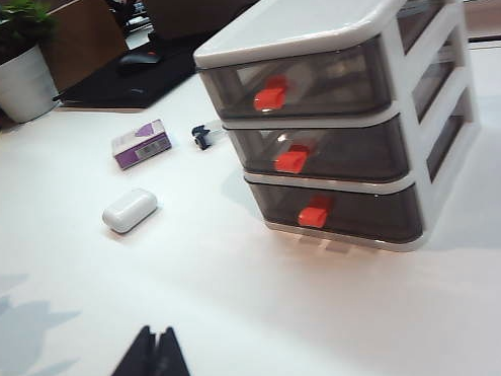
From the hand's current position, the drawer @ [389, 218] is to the right.
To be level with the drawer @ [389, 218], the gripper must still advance 7.2 in.
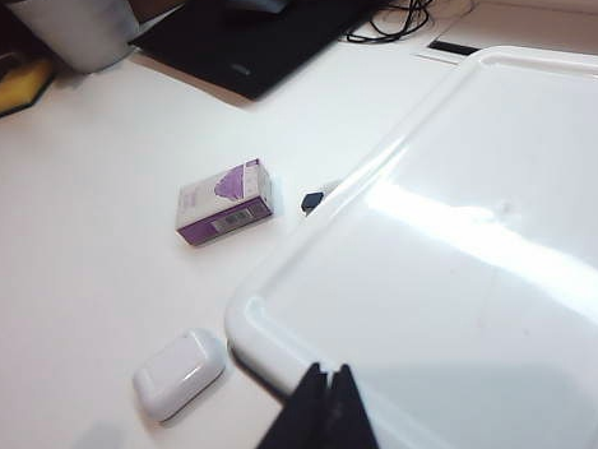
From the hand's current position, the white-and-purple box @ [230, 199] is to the left.
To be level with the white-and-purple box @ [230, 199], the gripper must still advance 12.6 in.
